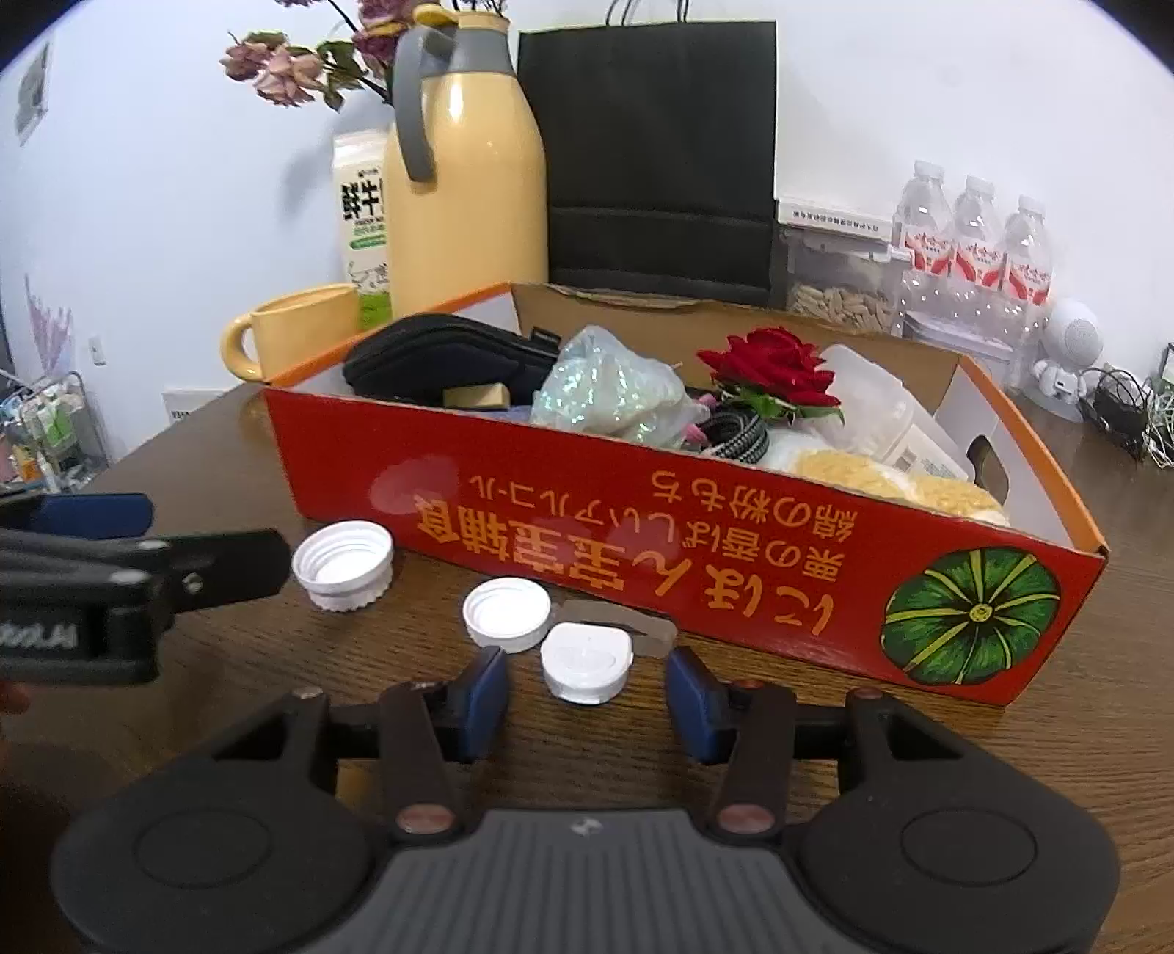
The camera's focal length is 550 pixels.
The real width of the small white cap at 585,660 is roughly 26 mm.
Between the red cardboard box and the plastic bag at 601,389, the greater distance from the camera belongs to the plastic bag.
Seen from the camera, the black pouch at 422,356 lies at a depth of 237 mm.
